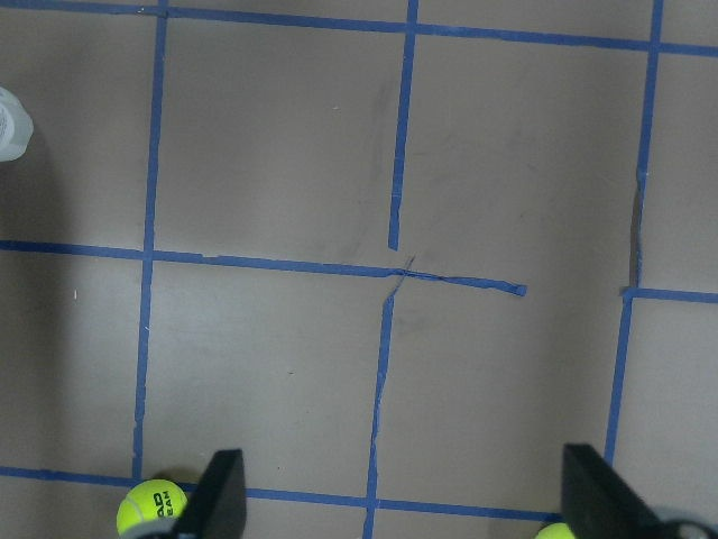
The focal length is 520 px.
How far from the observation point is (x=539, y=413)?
20.70 inches

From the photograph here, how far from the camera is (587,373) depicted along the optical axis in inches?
20.57

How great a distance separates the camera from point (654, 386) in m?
0.522

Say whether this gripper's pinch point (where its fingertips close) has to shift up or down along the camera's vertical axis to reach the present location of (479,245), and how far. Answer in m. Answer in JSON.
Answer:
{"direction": "up", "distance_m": 0.084}

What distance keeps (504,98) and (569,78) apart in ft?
0.216

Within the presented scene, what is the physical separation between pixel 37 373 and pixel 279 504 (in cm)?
28.2

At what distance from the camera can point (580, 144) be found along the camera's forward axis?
509mm

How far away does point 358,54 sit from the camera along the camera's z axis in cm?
50.6

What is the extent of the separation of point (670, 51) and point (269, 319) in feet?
1.546

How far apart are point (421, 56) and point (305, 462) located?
16.52 inches

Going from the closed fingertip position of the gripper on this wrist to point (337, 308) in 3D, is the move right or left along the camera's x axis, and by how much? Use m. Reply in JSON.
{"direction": "left", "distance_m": 0.036}

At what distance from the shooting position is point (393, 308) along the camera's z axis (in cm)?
52.1

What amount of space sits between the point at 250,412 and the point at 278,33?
37.7 cm

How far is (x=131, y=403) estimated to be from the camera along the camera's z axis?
1.740 ft

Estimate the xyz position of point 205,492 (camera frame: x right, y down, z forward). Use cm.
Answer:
(-3.6, 5.1, 12.1)

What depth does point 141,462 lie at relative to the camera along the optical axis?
534mm

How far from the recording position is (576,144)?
1.669 feet

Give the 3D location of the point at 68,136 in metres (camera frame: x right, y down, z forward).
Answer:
(-0.289, -0.134, 0.514)

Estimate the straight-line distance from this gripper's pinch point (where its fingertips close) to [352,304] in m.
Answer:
0.362

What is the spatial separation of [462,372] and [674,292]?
225 mm

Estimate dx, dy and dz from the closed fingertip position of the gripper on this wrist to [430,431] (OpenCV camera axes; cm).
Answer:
(5.8, 10.5, 36.8)

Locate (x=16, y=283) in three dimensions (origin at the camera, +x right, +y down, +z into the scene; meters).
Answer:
(-0.347, 0.012, 0.524)
